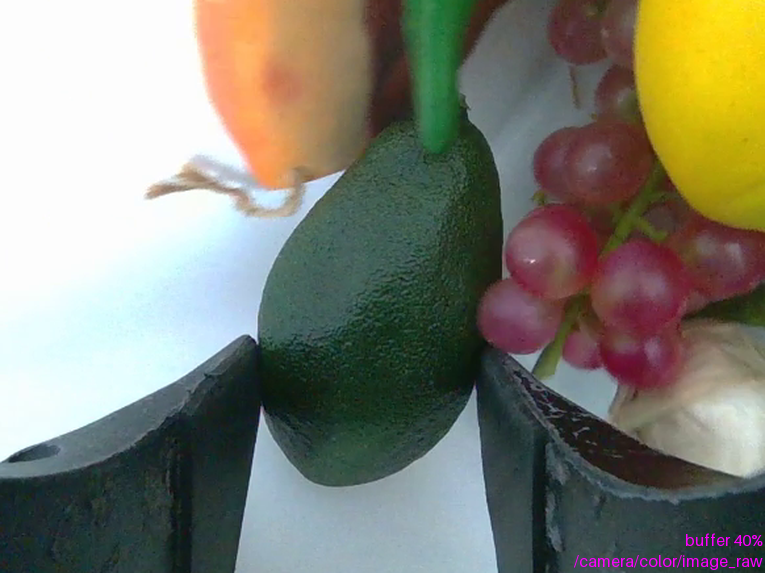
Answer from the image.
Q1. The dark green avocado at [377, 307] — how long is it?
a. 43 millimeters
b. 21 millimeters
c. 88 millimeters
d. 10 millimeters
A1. c. 88 millimeters

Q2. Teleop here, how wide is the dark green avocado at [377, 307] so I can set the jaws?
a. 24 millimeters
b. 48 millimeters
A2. b. 48 millimeters

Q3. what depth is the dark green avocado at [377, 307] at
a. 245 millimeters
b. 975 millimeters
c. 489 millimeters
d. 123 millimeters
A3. d. 123 millimeters

